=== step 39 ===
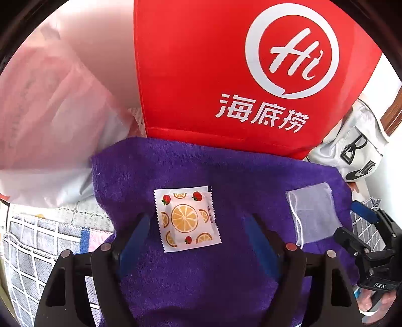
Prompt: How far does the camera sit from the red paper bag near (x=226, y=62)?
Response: 8.3 cm

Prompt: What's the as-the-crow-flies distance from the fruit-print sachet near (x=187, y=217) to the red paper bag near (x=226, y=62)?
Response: 14.0 cm

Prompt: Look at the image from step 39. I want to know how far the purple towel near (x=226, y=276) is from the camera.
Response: 13.2 cm

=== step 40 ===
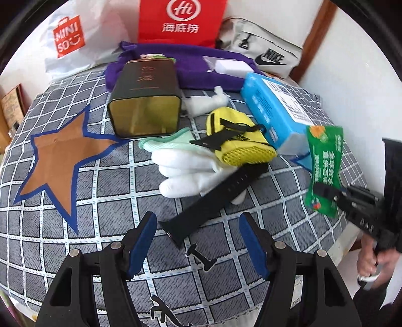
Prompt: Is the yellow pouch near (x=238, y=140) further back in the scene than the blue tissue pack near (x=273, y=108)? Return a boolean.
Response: false

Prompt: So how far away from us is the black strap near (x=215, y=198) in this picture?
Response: 14.4 cm

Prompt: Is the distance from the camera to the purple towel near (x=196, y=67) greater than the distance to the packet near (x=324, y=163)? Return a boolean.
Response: true

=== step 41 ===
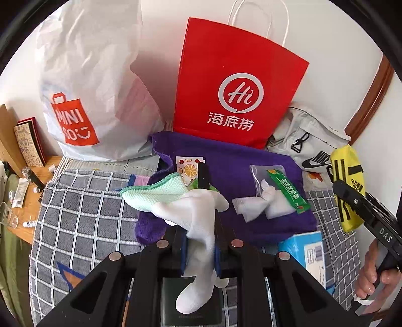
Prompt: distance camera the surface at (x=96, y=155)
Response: 24.7 cm

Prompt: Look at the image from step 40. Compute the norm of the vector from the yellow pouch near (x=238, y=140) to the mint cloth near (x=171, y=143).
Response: 6.7 cm

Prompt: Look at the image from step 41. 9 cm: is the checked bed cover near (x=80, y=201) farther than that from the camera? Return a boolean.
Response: true

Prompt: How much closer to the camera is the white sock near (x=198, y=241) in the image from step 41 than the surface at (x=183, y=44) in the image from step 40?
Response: 22.6 cm

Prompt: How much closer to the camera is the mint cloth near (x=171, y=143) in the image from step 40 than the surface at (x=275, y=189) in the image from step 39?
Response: 3.5 cm

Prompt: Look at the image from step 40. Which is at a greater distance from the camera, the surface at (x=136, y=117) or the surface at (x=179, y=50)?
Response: the surface at (x=179, y=50)

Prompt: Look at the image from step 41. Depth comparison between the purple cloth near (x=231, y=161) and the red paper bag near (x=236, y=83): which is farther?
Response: the purple cloth

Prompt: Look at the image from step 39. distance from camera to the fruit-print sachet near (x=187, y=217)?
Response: 15.1 cm

